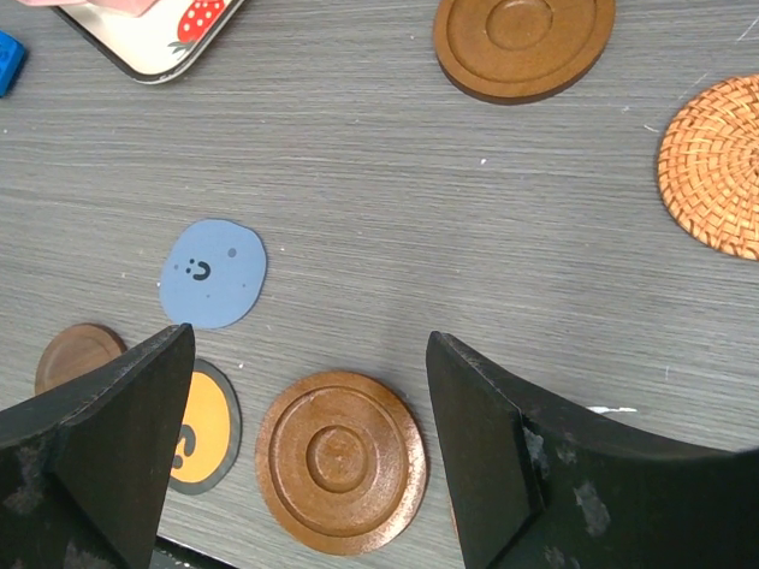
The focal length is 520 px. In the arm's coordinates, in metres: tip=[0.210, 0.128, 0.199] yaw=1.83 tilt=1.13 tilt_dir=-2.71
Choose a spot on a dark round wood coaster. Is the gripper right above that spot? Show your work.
Dark round wood coaster: pixel (88, 345)
Spot straight below the gripper: (414, 371)
Offset right in the picture ≈ -0.249 m
Offset up in the picture ≈ 0.021 m
Picture right, in the arm's axes = (cos(yaw), sin(yaw)) = (cos(1.83), sin(1.83)) = (-0.256, 0.967)
Picture up, in the arm's axes = (-sin(yaw), cos(yaw)) = (-0.967, -0.256)
Move = offset right × picture right + offset up × picture up = -0.249 × (-0.256, 0.967) + 0.021 × (-0.967, -0.256) = (0.043, -0.246) m
Target = tip + move = (0.210, 0.128) + (0.043, -0.246) = (0.253, -0.118) m
Length of the move = √(0.043² + (-0.246)²) = 0.250 m
Lined up (within 0.02 m)? 0.250 ≥ 0.02, so no
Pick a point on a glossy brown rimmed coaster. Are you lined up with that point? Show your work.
Glossy brown rimmed coaster: pixel (339, 442)
Spot straight below the gripper: (414, 371)
Offset right in the picture ≈ -0.047 m
Offset up in the picture ≈ -0.043 m
Picture right, in the arm's axes = (cos(yaw), sin(yaw)) = (cos(1.83), sin(1.83)) = (-0.256, 0.967)
Picture up, in the arm's axes = (-sin(yaw), cos(yaw)) = (-0.967, -0.256)
Move = offset right × picture right + offset up × picture up = -0.047 × (-0.256, 0.967) + (-0.043) × (-0.967, -0.256) = (0.054, -0.034) m
Target = tip + move = (0.210, 0.128) + (0.054, -0.034) = (0.264, 0.094) m
Length of the move = √(0.054² + (-0.034)²) = 0.064 m
Lined up (within 0.02 m)? 0.064 ≥ 0.02, so no
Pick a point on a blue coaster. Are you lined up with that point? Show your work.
Blue coaster: pixel (215, 267)
Spot straight below the gripper: (414, 371)
Offset right in the picture ≈ -0.141 m
Offset up in the picture ≈ 0.077 m
Picture right, in the arm's axes = (cos(yaw), sin(yaw)) = (cos(1.83), sin(1.83)) = (-0.256, 0.967)
Picture up, in the arm's axes = (-sin(yaw), cos(yaw)) = (-0.967, -0.256)
Move = offset right × picture right + offset up × picture up = -0.141 × (-0.256, 0.967) + 0.077 × (-0.967, -0.256) = (-0.038, -0.156) m
Target = tip + move = (0.210, 0.128) + (-0.038, -0.156) = (0.172, -0.028) m
Length of the move = √((-0.038)² + (-0.156)²) = 0.161 m
Lined up (within 0.02 m)? 0.161 ≥ 0.02, so no
